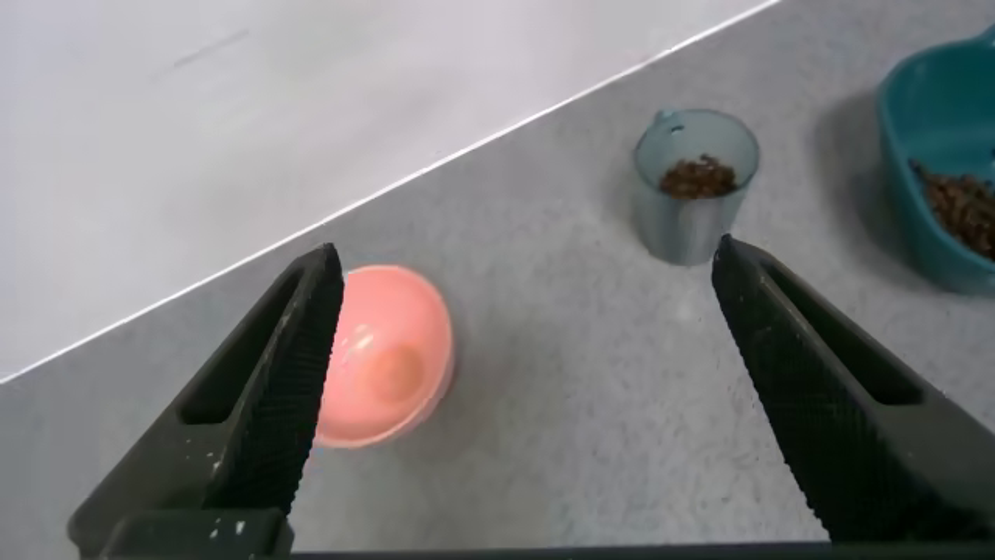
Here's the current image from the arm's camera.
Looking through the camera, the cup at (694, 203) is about 34 cm away.
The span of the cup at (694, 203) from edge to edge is 8 cm.
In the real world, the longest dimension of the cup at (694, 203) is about 12 cm.
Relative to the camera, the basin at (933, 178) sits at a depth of 41 cm.
